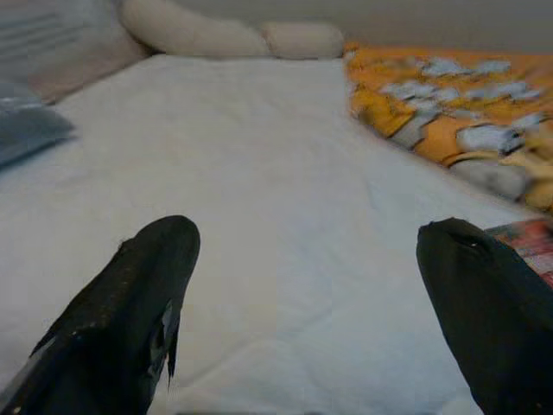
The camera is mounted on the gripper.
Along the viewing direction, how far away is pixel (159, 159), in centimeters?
roughly 62 cm

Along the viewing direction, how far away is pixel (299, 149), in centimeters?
roughly 65 cm

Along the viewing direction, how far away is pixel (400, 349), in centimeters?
roughly 34 cm

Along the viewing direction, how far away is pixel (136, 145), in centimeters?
roughly 66 cm

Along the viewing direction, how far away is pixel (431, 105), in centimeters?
roughly 80 cm

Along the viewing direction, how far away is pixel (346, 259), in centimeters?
roughly 42 cm

